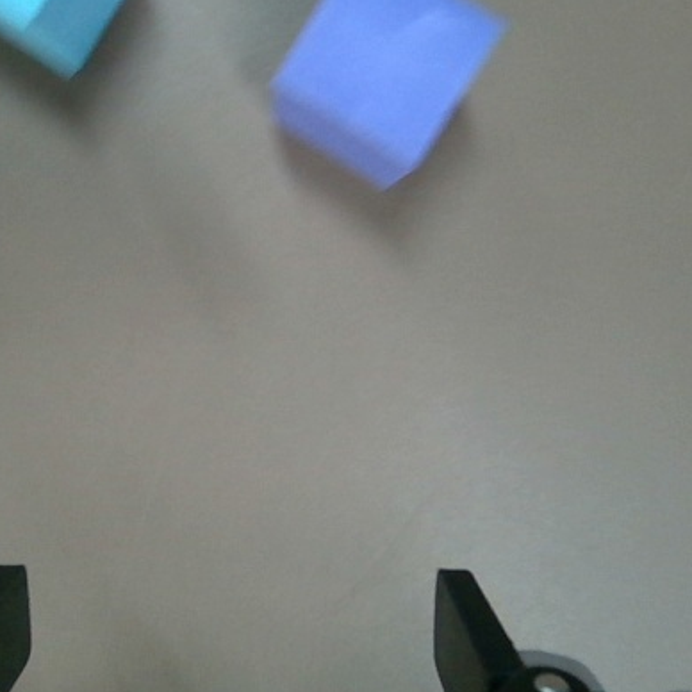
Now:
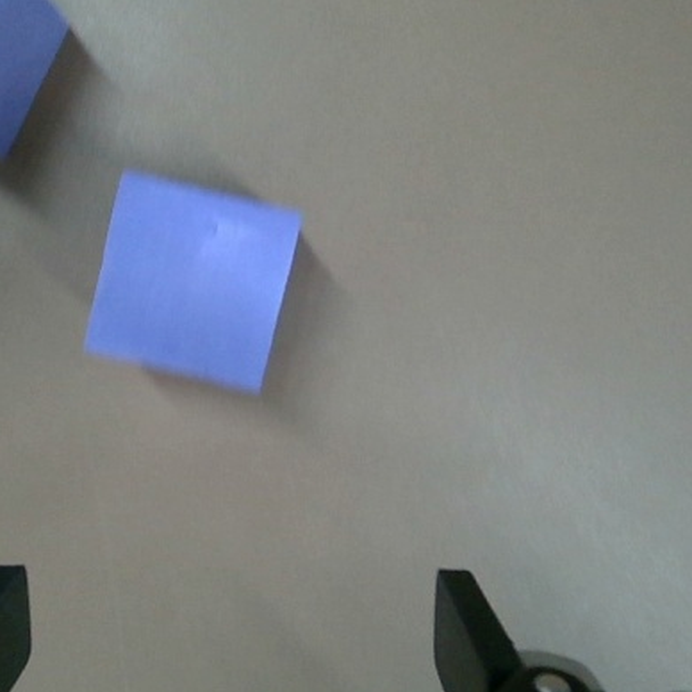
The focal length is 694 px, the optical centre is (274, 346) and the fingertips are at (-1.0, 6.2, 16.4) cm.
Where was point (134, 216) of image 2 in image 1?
out of view
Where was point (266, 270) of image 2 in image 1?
[457, 62]
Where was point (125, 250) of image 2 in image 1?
[342, 4]
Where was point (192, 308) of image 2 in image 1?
[382, 74]
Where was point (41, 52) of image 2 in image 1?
out of view
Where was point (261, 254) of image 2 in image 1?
[457, 48]
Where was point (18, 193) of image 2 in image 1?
out of view
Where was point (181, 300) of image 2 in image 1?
[373, 64]
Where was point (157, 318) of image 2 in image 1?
[349, 72]
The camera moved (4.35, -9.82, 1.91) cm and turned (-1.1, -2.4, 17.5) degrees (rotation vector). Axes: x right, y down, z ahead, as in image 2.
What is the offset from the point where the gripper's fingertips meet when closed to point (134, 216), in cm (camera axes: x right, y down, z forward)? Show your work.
In image 1: out of view, so can't triangulate
Depth ≈ 22.1 cm
Right of the camera = (x - centre x) * depth / focal length = (134 - 274) * 22.1 / 694 = -4.5 cm
Down from the camera = (y - centre y) * depth / focal length = (216 - 346) * 22.1 / 694 = -4.1 cm
From the fingertips = (right, down, depth) - fingertips = (-4.5, -4.1, 22.1) - (-1.0, 6.2, 16.4) = (-3.5, -10.3, 5.7) cm
Between the fingers? no
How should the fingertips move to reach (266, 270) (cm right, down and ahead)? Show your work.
In image 1: (457, 62)
Lens distortion: small
Corrected for the turn = (457, 62) rotated by (1.1, 2.4, -17.5) degrees = (392, -3)
Shift in y = -3 - 270 = -273 px
Pixels from centre = -3 - 346 = -349 px
Depth = (focal length * move down - pixels from centre * move ahead) / shift = (694 * (-9.82) - (-349) * 1.91) / (-273) = (-6815.08 - (-666.59)) / (-273) = -6148.49 / (-273) = 22.5 cm
Right of the camera = (x - centre x) * depth / focal length = (266 - 274) * 22.5 / 694 = -0.3 cm
Down from the camera = (y - centre y) * depth / focal length = (270 - 346) * 22.5 / 694 = -2.5 cm
From the fingertips = (right, down, depth) - fingertips = (-0.3, -2.5, 22.5) - (-1.0, 6.2, 16.4) = (0.7, -8.7, 6.1) cm
Between the fingers? no
